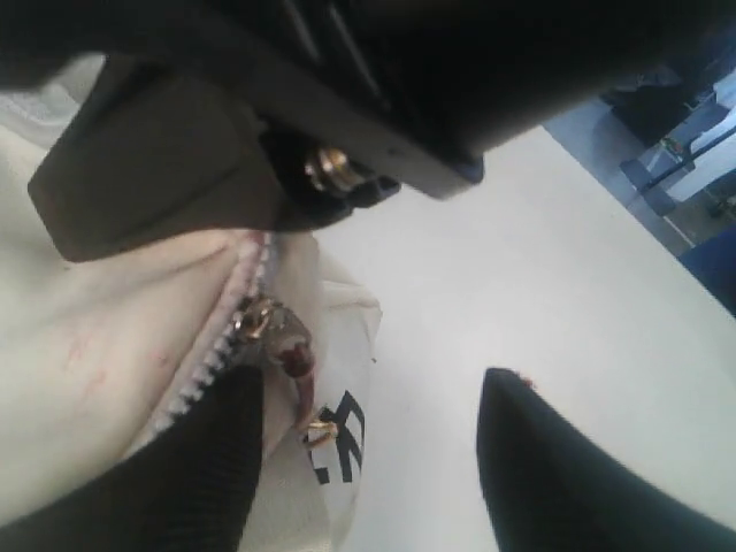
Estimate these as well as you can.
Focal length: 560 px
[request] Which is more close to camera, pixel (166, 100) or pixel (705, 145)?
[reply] pixel (166, 100)
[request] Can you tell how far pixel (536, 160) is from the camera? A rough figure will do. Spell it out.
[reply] nineteen inches
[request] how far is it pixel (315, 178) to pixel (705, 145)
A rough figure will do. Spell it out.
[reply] one hundred two inches
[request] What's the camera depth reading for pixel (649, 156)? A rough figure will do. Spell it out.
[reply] ninety-three inches
